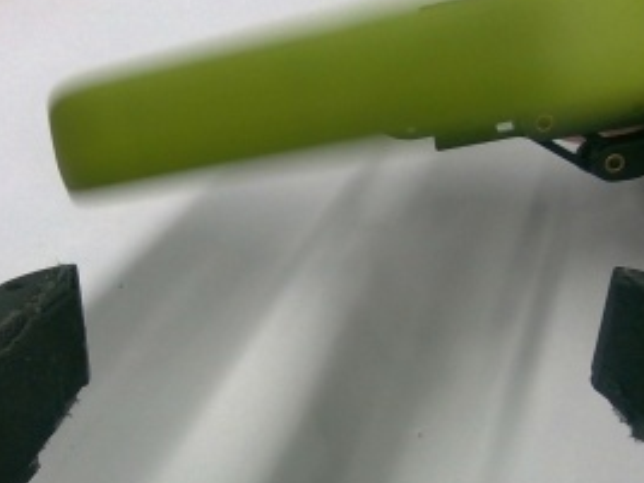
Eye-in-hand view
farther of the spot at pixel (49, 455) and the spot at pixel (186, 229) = spot at pixel (186, 229)
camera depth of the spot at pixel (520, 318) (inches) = 9
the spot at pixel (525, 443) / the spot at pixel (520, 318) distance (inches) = 2
